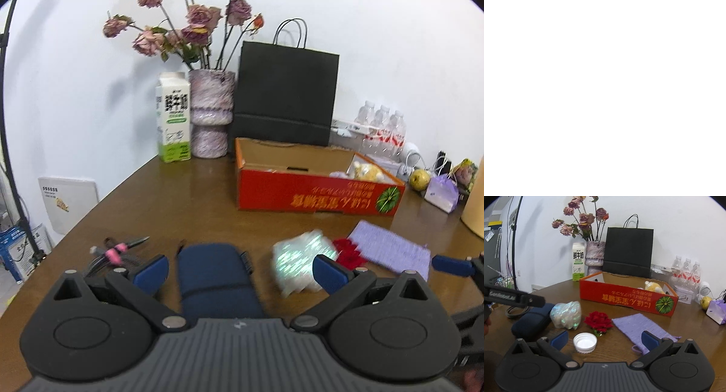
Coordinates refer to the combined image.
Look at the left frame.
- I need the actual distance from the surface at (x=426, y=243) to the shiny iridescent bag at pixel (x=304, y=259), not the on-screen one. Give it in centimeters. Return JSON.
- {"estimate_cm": 30.7}
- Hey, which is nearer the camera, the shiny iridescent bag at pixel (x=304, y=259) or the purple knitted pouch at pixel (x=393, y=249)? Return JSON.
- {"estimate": "shiny iridescent bag"}
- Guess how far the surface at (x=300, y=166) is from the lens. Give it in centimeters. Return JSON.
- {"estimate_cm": 57.1}
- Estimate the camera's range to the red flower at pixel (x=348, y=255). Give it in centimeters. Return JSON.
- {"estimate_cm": 23.3}
